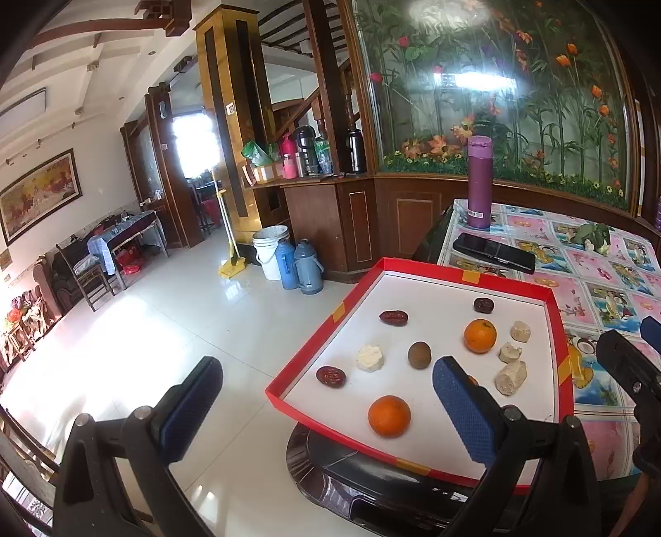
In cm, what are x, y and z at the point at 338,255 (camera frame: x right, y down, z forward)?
(8.2, -20.3, 172.2)

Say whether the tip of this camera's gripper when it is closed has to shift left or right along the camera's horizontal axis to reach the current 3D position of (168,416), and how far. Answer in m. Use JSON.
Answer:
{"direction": "left", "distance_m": 0.049}

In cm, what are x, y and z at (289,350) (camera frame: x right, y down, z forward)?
(-20.5, 36.1, 134.9)

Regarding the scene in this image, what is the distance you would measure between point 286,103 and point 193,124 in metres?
1.840

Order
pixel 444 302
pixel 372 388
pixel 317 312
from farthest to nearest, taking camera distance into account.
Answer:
pixel 317 312 → pixel 444 302 → pixel 372 388

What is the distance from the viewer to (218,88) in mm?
1521

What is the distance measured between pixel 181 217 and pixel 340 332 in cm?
355.0

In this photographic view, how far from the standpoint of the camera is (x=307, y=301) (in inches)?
67.30

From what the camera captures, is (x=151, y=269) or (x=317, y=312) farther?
(x=151, y=269)

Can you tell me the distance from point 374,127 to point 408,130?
20.8cm

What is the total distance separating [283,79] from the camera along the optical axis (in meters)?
3.707

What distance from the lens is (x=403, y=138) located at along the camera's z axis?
1.300 meters

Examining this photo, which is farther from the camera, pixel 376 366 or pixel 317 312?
pixel 317 312

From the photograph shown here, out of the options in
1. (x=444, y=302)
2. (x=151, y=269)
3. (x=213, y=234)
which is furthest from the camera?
(x=213, y=234)

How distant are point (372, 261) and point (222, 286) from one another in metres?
1.287

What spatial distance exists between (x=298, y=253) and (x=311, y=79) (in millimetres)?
4102

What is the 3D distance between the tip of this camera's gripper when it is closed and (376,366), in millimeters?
118

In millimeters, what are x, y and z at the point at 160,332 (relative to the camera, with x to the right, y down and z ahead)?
(-1301, 370, 1651)

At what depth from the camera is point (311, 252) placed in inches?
65.52

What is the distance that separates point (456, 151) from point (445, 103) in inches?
11.77

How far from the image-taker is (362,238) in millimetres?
1657

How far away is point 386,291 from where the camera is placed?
344 mm

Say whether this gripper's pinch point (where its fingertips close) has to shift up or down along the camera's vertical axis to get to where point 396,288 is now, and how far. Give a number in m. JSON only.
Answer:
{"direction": "up", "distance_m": 0.029}

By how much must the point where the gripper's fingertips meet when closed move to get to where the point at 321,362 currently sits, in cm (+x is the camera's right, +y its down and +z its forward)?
(-0.5, 4.5, 12.5)

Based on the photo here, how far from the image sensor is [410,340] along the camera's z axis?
25.8cm

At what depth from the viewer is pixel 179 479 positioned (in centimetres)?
72.3

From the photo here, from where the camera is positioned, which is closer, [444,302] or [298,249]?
[444,302]
